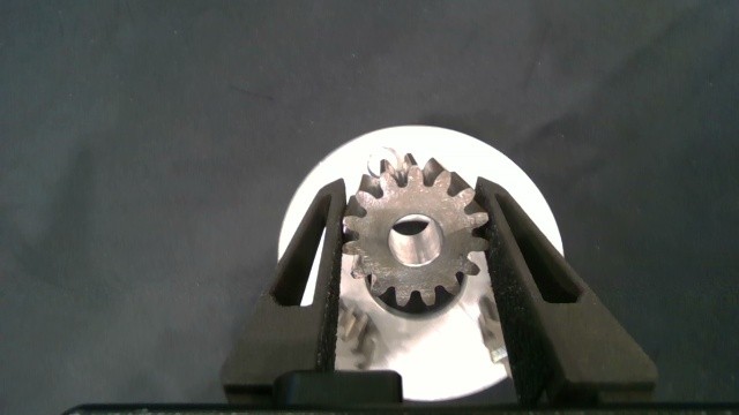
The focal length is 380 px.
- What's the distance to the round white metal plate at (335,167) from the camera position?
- In camera coordinates, the round white metal plate at (335,167) has a depth of 181 millimeters.
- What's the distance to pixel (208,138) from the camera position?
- In camera coordinates, pixel (208,138) has a depth of 200 millimeters.
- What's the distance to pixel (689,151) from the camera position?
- In camera coordinates, pixel (689,151) has a depth of 165 millimeters.
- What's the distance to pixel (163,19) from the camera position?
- In camera coordinates, pixel (163,19) has a depth of 196 millimeters.
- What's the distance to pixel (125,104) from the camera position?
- In camera coordinates, pixel (125,104) has a depth of 205 millimeters.
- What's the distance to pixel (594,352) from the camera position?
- In camera coordinates, pixel (594,352) has a depth of 67 millimeters.
